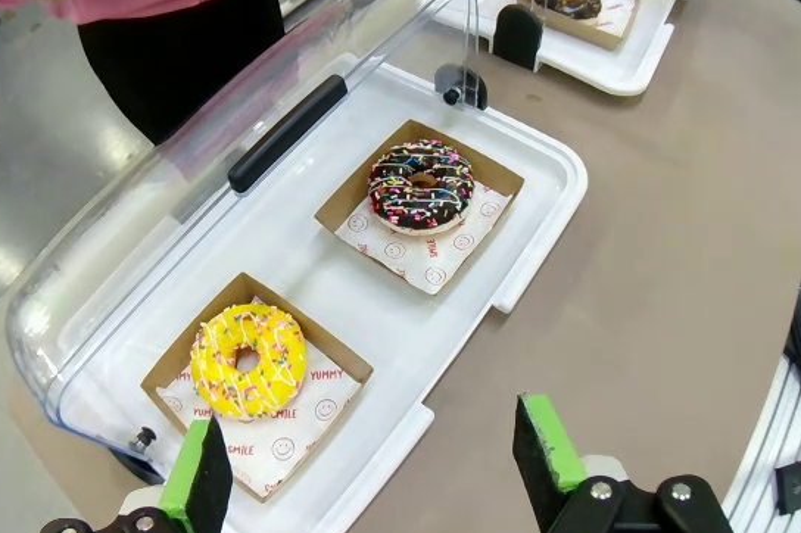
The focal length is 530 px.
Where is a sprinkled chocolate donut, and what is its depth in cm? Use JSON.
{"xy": [421, 184], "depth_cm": 45.5}
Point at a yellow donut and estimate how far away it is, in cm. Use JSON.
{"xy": [258, 327], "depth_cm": 40.9}
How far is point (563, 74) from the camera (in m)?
0.559
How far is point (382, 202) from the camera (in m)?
0.455
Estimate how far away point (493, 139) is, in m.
0.497
